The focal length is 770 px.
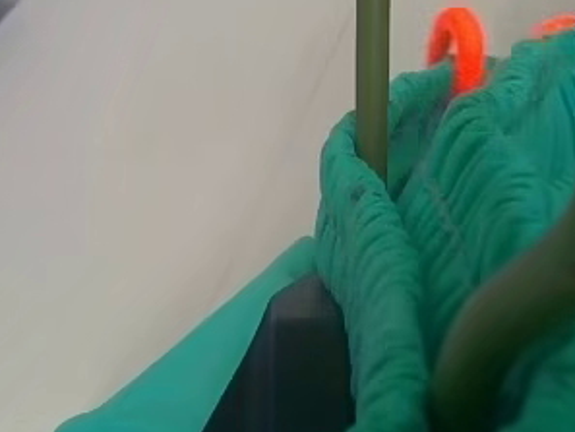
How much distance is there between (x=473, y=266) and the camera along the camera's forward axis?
70 mm

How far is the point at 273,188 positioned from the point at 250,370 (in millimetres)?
242

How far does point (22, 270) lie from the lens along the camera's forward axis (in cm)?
31.7

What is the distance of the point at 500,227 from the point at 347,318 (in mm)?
16

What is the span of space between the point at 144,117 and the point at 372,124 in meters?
0.280

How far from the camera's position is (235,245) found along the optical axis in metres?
0.296

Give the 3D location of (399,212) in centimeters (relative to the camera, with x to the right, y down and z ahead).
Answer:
(1.2, 0.0, 7.9)

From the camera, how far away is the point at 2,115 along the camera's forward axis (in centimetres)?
38.4

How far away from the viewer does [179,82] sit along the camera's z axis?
14.30 inches

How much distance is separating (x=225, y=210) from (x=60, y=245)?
7.3 centimetres

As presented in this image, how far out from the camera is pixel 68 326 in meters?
0.294

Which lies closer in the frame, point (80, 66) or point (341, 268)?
point (341, 268)

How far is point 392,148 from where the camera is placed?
0.303ft

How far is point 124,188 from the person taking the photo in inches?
13.01

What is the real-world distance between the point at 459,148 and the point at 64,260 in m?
0.260

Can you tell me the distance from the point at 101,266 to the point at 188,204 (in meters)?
0.043

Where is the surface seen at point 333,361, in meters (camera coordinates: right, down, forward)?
(0.004, 0.013, 0.067)

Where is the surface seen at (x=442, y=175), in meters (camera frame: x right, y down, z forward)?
(0.016, -0.004, 0.080)

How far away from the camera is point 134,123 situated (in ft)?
1.162

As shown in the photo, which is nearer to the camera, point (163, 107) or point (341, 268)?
point (341, 268)
